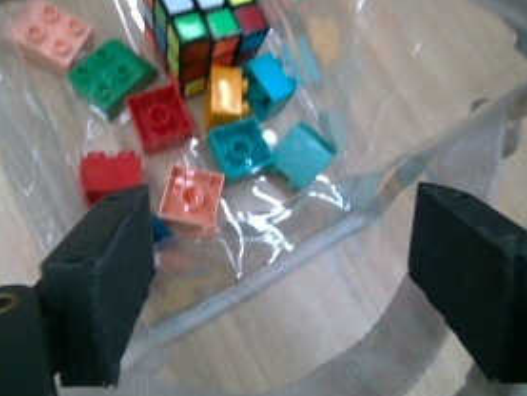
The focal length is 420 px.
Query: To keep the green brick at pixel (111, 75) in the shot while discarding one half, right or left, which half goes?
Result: right
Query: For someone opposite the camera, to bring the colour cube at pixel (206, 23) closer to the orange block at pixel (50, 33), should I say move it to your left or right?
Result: right
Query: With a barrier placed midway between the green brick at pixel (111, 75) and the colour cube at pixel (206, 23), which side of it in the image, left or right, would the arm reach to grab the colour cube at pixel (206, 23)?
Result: right
